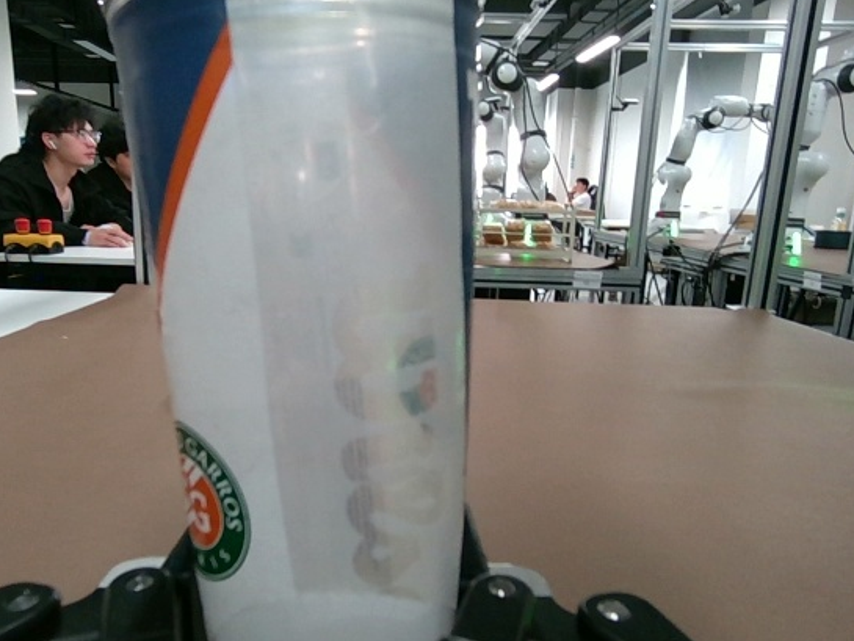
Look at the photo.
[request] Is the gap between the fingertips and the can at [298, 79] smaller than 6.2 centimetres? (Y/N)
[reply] N
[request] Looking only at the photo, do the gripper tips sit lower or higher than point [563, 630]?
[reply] higher
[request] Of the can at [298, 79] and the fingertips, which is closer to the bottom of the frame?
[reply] the fingertips
